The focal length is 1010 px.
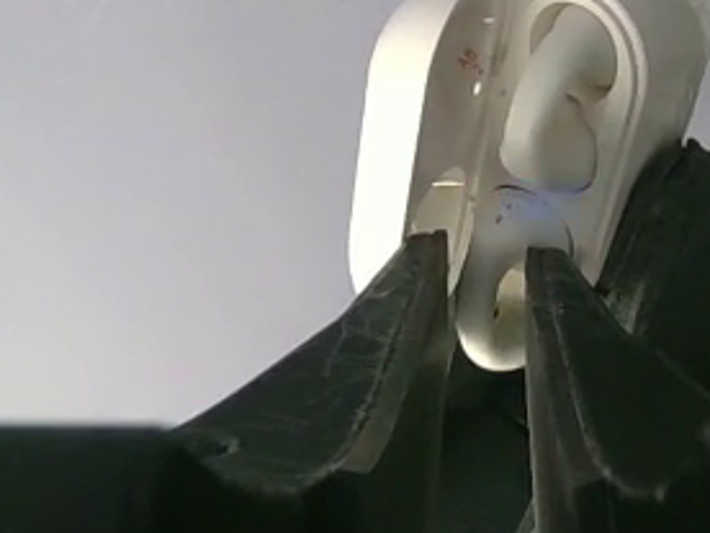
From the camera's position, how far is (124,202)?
64.1 centimetres

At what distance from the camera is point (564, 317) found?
110 mm

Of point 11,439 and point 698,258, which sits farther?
point 698,258

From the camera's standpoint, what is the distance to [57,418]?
671mm

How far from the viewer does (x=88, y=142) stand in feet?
2.06

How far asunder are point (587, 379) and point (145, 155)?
1.859ft

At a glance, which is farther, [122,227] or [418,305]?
[122,227]

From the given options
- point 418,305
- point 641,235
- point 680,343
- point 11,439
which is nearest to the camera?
point 11,439

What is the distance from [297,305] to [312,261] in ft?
0.10

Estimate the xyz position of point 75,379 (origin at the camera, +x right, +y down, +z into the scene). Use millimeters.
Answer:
(-171, 68, 670)

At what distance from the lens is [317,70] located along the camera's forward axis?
0.63 metres

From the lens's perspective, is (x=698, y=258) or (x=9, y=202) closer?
(x=698, y=258)

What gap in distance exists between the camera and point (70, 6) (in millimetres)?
604

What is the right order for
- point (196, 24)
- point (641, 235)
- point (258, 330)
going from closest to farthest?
point (641, 235)
point (196, 24)
point (258, 330)

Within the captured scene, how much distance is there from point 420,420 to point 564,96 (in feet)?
0.19

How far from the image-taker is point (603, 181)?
138mm

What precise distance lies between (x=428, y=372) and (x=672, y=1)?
0.207 ft

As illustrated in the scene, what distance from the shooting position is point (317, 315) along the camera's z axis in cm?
67.7

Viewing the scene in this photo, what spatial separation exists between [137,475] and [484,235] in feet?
0.38

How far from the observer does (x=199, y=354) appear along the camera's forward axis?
0.68m

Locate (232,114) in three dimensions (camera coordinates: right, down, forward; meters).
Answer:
(-0.074, -0.094, 0.633)

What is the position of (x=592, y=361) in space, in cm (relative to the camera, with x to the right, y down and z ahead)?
(2.3, 0.9, 9.8)
